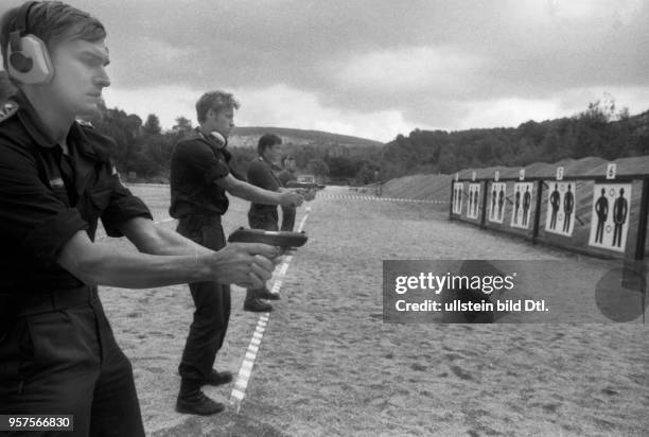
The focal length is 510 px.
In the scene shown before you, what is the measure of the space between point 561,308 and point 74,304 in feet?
20.9

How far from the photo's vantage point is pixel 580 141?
34.6 m

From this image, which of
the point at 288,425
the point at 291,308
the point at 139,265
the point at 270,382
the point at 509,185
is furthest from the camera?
the point at 509,185

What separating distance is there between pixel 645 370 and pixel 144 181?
79.6 m

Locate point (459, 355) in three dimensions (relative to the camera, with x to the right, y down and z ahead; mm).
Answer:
(1224, 1244, 4582)

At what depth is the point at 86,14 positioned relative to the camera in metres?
1.55

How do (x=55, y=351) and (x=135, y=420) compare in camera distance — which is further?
(x=135, y=420)

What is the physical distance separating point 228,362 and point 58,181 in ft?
9.74

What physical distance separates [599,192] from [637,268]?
215 cm

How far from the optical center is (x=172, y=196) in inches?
135

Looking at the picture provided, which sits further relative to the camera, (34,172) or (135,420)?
(135,420)

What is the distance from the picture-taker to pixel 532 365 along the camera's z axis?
14.4ft

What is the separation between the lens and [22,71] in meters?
1.45

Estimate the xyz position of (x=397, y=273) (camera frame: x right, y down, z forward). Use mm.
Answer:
(1268, 954, 8836)

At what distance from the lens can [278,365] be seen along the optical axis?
4.16 meters

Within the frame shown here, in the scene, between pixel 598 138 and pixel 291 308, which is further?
pixel 598 138

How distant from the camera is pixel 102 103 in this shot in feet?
5.37

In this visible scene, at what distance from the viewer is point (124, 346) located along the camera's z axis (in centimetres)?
446

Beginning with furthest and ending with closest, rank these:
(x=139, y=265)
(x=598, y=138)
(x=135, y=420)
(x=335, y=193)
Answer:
1. (x=335, y=193)
2. (x=598, y=138)
3. (x=135, y=420)
4. (x=139, y=265)

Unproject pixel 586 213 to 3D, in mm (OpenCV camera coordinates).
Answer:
(6759, -123, 13031)

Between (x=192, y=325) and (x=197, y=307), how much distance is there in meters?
0.13

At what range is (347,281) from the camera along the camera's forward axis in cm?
782

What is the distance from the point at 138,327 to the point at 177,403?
6.77ft
